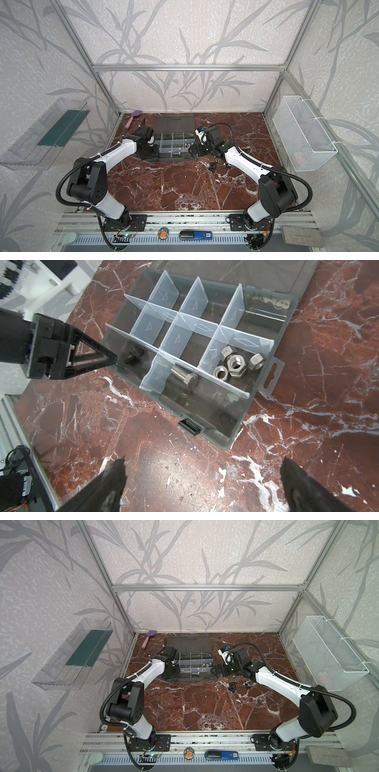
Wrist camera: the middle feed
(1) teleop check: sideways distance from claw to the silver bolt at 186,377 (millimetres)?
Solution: 22 mm to the left
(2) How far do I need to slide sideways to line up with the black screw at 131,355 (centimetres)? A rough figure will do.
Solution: 14 cm to the left
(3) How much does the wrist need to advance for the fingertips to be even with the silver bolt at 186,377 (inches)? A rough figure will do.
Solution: 7 in
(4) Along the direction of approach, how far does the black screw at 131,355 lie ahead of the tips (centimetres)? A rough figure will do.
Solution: 24 cm
